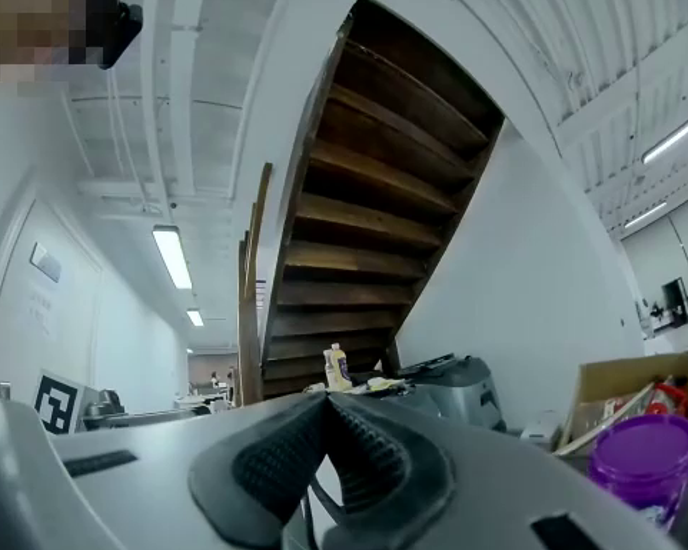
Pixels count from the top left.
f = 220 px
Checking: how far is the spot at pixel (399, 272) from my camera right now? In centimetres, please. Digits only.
162
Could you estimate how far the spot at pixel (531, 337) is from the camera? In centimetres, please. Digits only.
111
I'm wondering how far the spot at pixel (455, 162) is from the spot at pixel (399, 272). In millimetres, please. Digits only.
876
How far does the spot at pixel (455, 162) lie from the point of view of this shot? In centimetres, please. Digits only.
132
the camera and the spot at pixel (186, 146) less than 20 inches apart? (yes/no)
no
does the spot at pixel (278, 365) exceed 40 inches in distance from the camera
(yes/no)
yes
